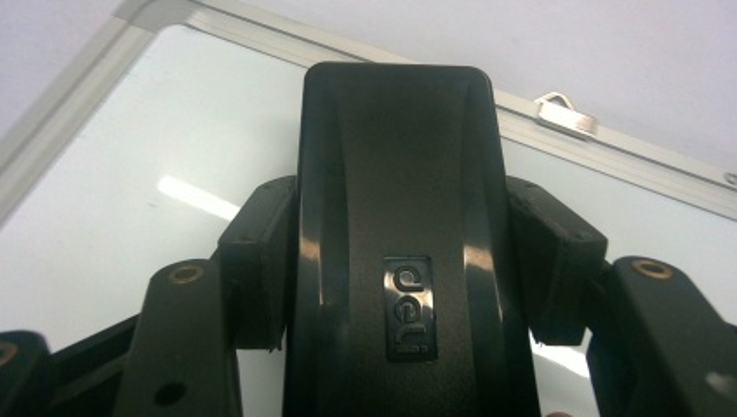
[INFO] less depth (the spot at x=426, y=334 vs the spot at x=564, y=377): the spot at x=426, y=334
[INFO] the spot at x=152, y=235 behind the eraser @ x=395, y=235 (depth): 3.1cm
[INFO] estimated 3D distance, the eraser @ x=395, y=235 to the spot at x=564, y=377: 6.2cm
[INFO] camera-to-spot at x=727, y=226 distance: 12.2cm
[INFO] camera distance difference the spot at x=143, y=58 vs the spot at x=242, y=259: 6.4cm
